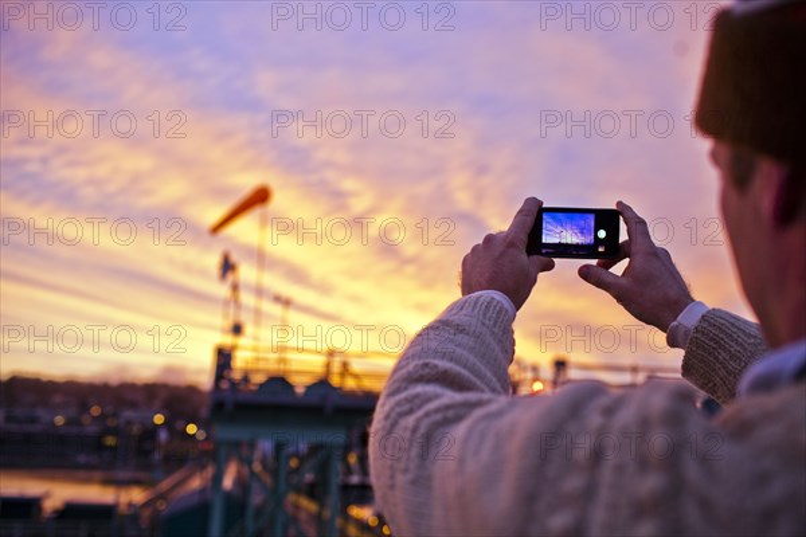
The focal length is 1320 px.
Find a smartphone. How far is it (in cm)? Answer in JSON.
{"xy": [575, 232], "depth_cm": 175.4}
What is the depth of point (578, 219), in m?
1.770
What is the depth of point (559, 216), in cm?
174.4
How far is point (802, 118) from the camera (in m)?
1.156
